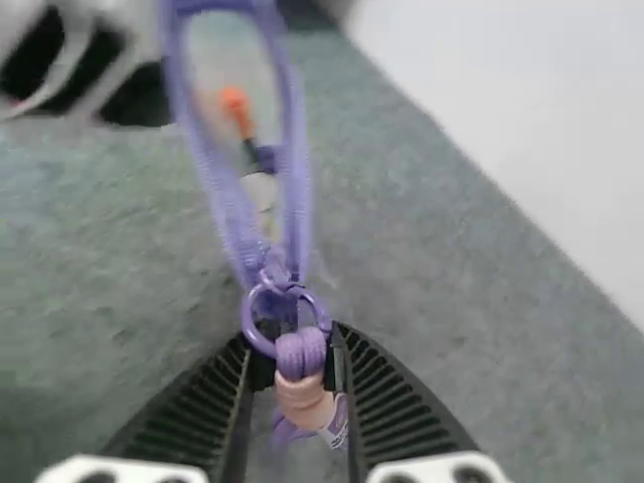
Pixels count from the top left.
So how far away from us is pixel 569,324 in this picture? Close to 414 mm.
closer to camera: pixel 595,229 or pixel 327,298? Pixel 327,298, it seems.
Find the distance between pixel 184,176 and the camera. Somewhere near 371 mm.
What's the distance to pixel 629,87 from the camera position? Roughly 375 mm from the viewpoint.
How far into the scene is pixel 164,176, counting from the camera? About 365 mm from the camera.
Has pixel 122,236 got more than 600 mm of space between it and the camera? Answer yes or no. no
